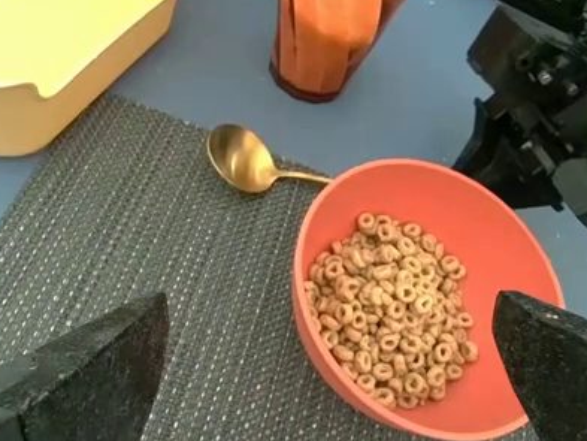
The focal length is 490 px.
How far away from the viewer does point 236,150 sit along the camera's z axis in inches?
12.54

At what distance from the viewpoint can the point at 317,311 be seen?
0.268 metres

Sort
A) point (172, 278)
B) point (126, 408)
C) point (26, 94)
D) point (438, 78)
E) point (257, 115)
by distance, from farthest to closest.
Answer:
point (438, 78) > point (257, 115) > point (172, 278) > point (26, 94) > point (126, 408)

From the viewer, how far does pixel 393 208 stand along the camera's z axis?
0.976 ft

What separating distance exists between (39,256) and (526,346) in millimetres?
252

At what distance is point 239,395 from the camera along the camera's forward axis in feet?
0.845

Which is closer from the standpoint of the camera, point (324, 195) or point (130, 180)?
point (324, 195)

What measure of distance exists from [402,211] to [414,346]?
83 millimetres

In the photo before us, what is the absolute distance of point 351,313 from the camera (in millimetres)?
262

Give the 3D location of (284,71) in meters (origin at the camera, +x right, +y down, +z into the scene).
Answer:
(-0.007, -0.111, 0.363)

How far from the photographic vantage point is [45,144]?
29.5 cm

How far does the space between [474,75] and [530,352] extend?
40.7 centimetres

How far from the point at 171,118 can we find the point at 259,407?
199mm

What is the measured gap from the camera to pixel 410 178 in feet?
0.937

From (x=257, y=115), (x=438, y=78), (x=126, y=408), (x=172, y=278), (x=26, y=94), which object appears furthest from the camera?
(x=438, y=78)

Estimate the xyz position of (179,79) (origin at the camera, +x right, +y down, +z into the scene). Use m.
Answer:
(-0.083, -0.102, 0.355)

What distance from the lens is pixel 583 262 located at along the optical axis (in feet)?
1.211

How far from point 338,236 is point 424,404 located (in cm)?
10.5

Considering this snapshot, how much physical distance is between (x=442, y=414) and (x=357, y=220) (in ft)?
0.384

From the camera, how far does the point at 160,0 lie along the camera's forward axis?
31.8cm

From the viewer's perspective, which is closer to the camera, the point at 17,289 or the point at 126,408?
the point at 126,408

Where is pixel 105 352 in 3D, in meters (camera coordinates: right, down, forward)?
(-0.030, 0.021, 0.076)

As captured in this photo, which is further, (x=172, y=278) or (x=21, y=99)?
(x=172, y=278)
